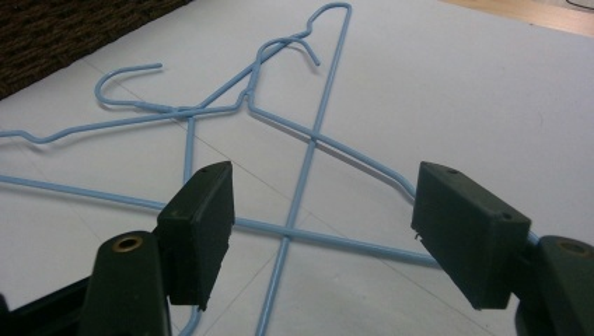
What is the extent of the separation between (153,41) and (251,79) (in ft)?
0.454

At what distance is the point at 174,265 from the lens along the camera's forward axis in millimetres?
68

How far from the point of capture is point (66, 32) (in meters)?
0.287

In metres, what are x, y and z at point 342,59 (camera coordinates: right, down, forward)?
(0.043, -0.100, 0.281)

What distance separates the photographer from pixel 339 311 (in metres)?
0.153

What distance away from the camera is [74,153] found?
0.229 meters

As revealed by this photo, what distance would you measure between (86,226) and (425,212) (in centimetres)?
19.9

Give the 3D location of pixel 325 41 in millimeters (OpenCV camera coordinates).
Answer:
(29, -125, 301)

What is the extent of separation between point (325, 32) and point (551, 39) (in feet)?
0.685

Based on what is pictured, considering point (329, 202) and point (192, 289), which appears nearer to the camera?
point (192, 289)

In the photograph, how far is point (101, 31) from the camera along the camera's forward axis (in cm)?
30.8

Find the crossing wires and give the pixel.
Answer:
(294, 210)

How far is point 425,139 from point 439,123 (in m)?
0.020

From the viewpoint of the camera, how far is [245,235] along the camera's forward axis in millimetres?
180

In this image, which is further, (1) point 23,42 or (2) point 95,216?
(1) point 23,42

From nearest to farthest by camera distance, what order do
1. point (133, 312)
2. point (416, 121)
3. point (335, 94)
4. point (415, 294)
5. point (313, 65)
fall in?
1. point (133, 312)
2. point (415, 294)
3. point (416, 121)
4. point (335, 94)
5. point (313, 65)

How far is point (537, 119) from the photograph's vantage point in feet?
0.728

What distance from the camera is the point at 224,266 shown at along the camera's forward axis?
0.170 meters
